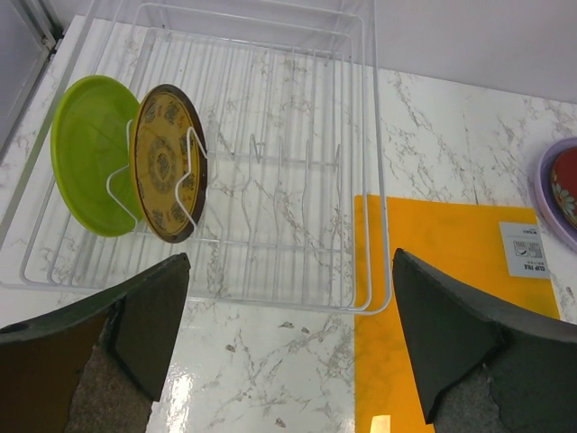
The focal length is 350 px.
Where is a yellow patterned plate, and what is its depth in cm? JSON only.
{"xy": [159, 155], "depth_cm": 33.7}
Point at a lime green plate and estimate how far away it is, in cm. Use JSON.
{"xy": [88, 146], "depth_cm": 31.5}
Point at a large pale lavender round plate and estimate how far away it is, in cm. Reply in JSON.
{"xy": [550, 209], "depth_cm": 45.1}
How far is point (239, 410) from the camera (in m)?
0.339
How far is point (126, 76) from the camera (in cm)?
47.2
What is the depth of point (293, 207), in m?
0.431
